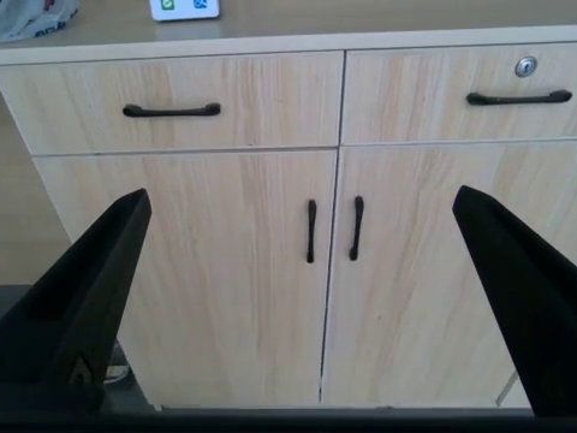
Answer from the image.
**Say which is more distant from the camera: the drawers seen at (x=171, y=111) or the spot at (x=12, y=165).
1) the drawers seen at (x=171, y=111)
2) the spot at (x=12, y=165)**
2) the spot at (x=12, y=165)

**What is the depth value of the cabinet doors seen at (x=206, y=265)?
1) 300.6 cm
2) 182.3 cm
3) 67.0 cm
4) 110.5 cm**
3) 67.0 cm

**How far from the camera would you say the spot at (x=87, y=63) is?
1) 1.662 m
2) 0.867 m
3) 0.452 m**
3) 0.452 m

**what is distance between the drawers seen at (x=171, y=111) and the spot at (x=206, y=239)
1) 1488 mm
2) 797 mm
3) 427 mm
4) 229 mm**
4) 229 mm

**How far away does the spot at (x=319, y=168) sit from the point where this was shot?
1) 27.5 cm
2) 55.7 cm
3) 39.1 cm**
2) 55.7 cm

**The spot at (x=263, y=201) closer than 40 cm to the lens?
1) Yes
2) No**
2) No

